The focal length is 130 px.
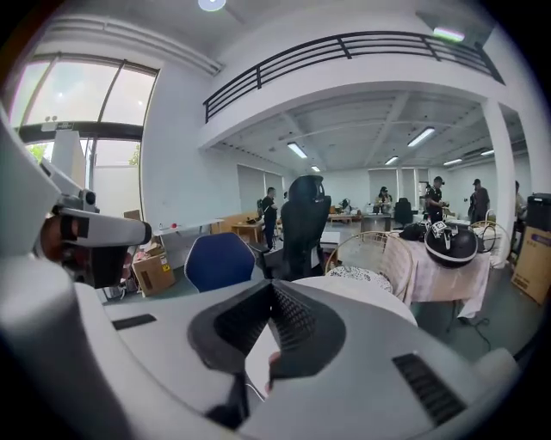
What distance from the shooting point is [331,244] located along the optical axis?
4.924 ft

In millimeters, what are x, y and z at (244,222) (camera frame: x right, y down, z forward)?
(-832, 109, 3622)

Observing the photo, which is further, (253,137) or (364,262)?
(253,137)

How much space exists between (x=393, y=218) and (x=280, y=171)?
4.916 metres

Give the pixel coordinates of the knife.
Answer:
[273, 361]

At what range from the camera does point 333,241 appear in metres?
1.519

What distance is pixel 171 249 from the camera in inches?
77.49

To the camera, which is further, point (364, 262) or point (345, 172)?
point (345, 172)

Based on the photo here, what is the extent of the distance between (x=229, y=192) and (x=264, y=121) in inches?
77.07

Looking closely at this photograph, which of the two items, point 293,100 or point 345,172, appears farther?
point 345,172

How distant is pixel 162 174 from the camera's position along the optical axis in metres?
1.911

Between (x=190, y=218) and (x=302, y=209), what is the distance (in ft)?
8.355

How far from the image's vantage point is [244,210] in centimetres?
391.9

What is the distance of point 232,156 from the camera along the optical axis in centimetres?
340.0

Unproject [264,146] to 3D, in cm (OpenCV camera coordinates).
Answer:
(-27.7, -207.6, 346.8)

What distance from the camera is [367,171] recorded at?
474.7 centimetres

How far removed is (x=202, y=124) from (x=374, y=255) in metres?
4.885

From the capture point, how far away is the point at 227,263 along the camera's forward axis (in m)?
0.807
